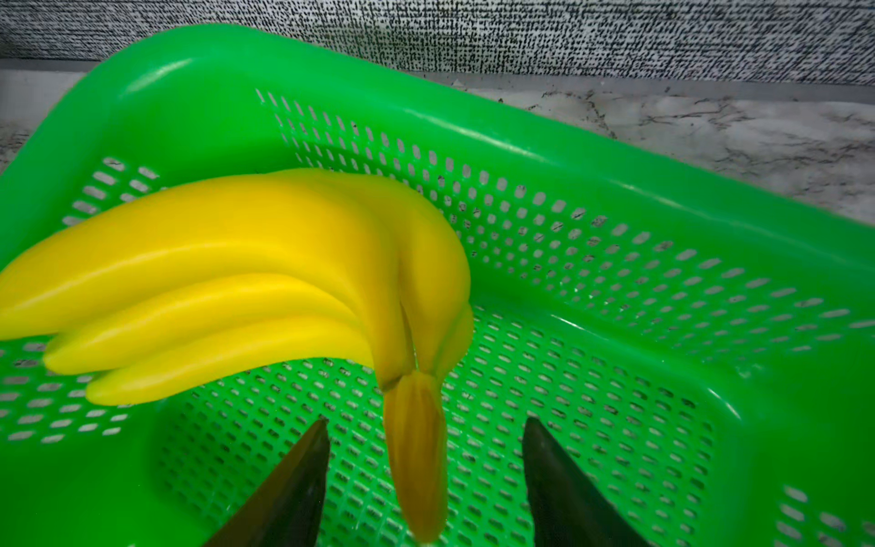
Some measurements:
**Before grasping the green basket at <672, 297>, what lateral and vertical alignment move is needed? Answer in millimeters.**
right by 105 / up by 18

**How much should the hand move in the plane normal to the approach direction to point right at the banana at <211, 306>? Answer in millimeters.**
left by 79 / up by 26

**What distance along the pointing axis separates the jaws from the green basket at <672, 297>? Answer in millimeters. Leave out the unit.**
50

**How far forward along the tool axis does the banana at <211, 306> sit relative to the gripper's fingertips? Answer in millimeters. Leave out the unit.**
29

